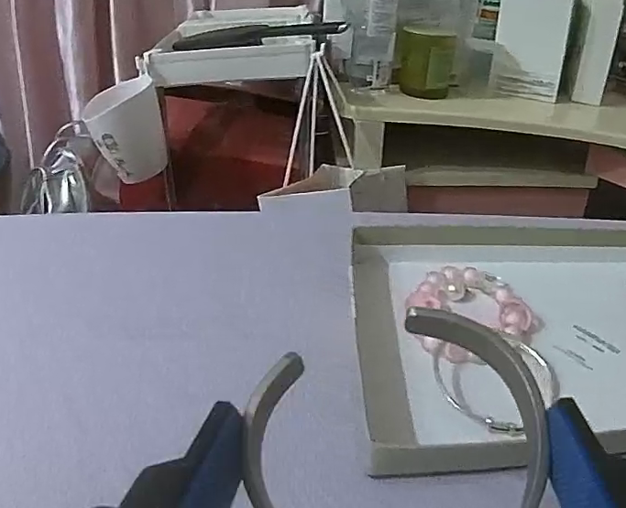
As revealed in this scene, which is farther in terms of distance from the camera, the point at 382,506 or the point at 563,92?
the point at 563,92

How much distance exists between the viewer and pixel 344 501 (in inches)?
9.54

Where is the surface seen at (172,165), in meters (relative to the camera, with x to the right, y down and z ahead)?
(-0.190, -0.119, 0.736)

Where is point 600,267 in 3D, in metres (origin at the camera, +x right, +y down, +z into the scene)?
(0.220, 0.010, 0.393)

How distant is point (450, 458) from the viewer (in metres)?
0.241

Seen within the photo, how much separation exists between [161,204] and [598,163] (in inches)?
25.35

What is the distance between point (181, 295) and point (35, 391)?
121 millimetres

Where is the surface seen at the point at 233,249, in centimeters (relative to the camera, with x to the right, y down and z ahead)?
(-6.1, -0.4, 42.5)

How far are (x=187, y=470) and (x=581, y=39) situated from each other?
0.885m

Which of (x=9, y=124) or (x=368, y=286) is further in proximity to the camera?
(x=9, y=124)

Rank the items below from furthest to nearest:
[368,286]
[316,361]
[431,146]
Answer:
1. [431,146]
2. [368,286]
3. [316,361]

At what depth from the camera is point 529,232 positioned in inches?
15.59

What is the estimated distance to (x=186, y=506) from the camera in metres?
0.087

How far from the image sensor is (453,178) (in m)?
0.780

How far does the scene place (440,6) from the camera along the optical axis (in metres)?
0.744

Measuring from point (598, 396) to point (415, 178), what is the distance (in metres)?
0.525

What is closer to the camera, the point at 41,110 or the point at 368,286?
the point at 368,286

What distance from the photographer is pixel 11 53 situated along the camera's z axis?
95.6 centimetres

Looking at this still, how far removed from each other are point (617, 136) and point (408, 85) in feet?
1.019

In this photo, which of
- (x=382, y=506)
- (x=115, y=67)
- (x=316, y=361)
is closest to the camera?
(x=382, y=506)

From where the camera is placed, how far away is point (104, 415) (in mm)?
287

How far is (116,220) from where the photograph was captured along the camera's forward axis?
46.7 cm

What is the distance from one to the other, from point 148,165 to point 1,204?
625mm
